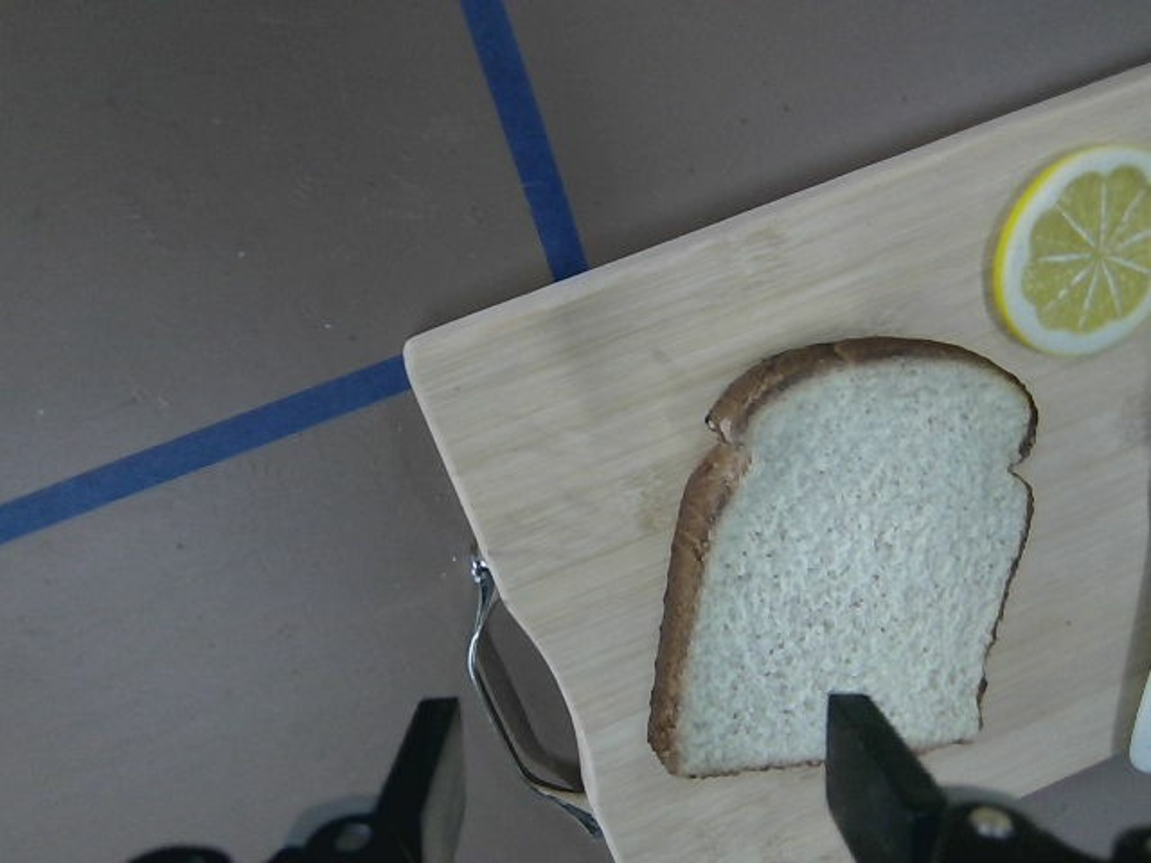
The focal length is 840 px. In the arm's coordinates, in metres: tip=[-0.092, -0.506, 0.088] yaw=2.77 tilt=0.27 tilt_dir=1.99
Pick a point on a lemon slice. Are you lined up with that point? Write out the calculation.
Lemon slice: at (1072, 256)
Spot straight below the gripper: (567, 559)
Gap right in the picture ≈ 0.139 m
Gap up in the picture ≈ 0.079 m
Picture right, in the arm's axes = (cos(yaw), sin(yaw)) = (cos(2.77), sin(2.77)) = (-0.932, 0.363)
Picture up, in the arm's axes = (-sin(yaw), cos(yaw)) = (-0.363, -0.932)
Move = gap right × picture right + gap up × picture up = 0.139 × (-0.932, 0.363) + 0.079 × (-0.363, -0.932) = (-0.158, -0.023) m
New position = tip + move = (-0.092, -0.506) + (-0.158, -0.023) = (-0.250, -0.529) m
Distance to move = √((-0.158)² + (-0.023)²) = 0.160 m
Lined up (within 0.02 m)? 0.160 ≥ 0.02, so no
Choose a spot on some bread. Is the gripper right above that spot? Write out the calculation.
Bread: at (856, 507)
Spot straight below the gripper: (567, 559)
Gap right in the picture ≈ 0.079 m
Gap up in the picture ≈ 0.012 m
Picture right, in the arm's axes = (cos(yaw), sin(yaw)) = (cos(2.77), sin(2.77)) = (-0.932, 0.363)
Picture up, in the arm's axes = (-sin(yaw), cos(yaw)) = (-0.363, -0.932)
Move = gap right × picture right + gap up × picture up = 0.079 × (-0.932, 0.363) + 0.012 × (-0.363, -0.932) = (-0.078, 0.017) m
New position = tip + move = (-0.092, -0.506) + (-0.078, 0.017) = (-0.170, -0.489) m
Distance to move = √((-0.078)² + 0.017²) = 0.080 m
Lined up (within 0.02 m)? 0.080 ≥ 0.02, so no
